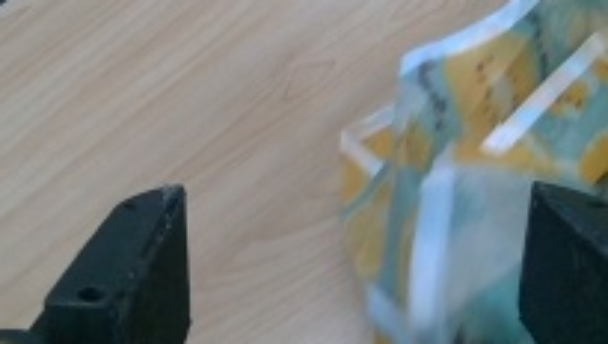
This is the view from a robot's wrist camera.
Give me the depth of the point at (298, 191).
approx. 29.9 cm

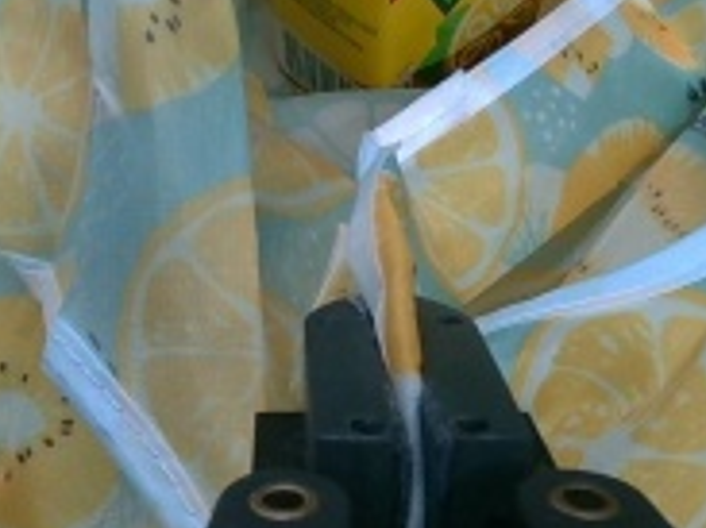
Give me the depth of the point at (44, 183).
approx. 16.3 cm

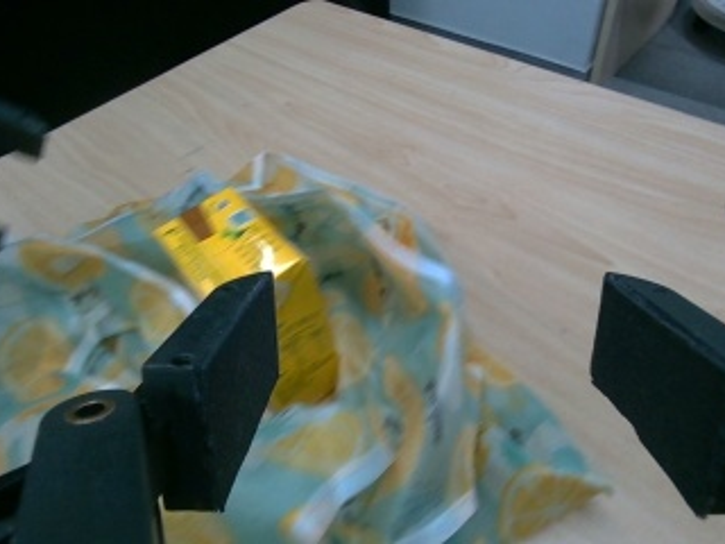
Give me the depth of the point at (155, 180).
approx. 42.2 cm

